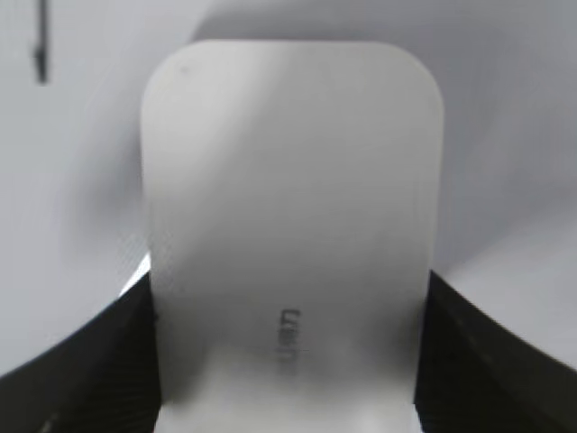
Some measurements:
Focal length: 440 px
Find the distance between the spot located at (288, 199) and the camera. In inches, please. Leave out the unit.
3.5
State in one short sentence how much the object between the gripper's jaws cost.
I can't tell what it cost, since a photo doesn't show its price.
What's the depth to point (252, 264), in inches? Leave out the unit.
3.6
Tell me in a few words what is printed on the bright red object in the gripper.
It's pale grey, not red; the small dark marking is too blurry to read.
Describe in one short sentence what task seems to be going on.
The gripper seems to be picking up or holding a pale, rounded object above a light surface.
